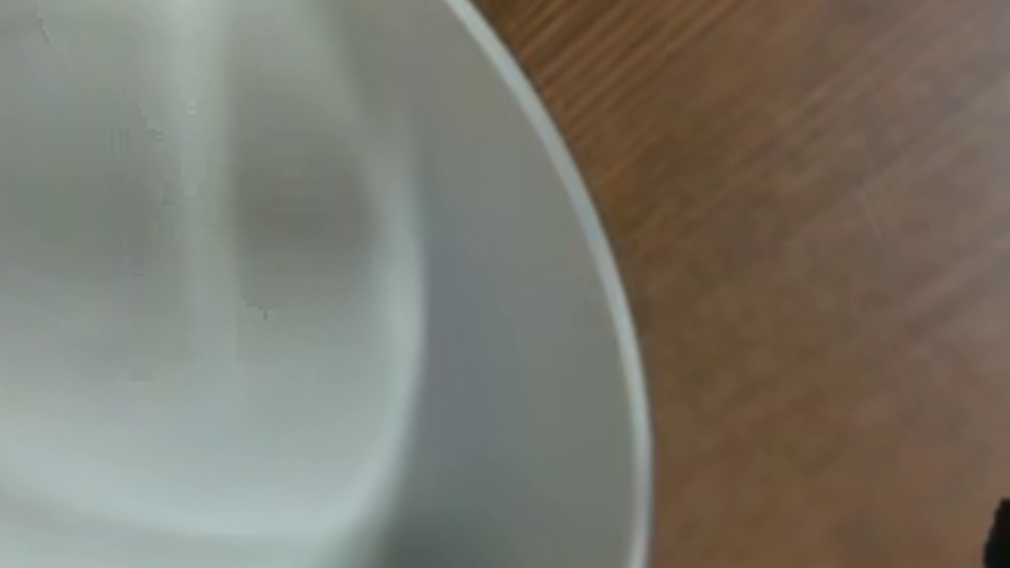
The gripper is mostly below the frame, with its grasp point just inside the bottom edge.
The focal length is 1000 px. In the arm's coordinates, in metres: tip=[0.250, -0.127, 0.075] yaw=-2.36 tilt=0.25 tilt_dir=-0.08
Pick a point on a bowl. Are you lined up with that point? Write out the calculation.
Bowl: pixel (44, 213)
Going straight down, the gripper lands at: (539, 285)
Offset right in the image ≈ -0.094 m
Offset up in the image ≈ 0.009 m
Image right, in the arm's axes = (cos(yaw), sin(yaw)) = (cos(-2.36), sin(-2.36)) = (-0.710, -0.704)
Image up, in the arm's axes = (-sin(yaw), cos(yaw)) = (0.704, -0.710)
Move = offset right × image right + offset up × image up = -0.094 × (-0.710, -0.704) + 0.009 × (0.704, -0.710) = (0.073, 0.060) m
Target = tip + move = (0.250, -0.127) + (0.073, 0.060) = (0.323, -0.067) m
Length of the move = √(0.073² + 0.060²) = 0.094 m
Lined up (within 0.02 m)? 0.094 ≥ 0.02, so no
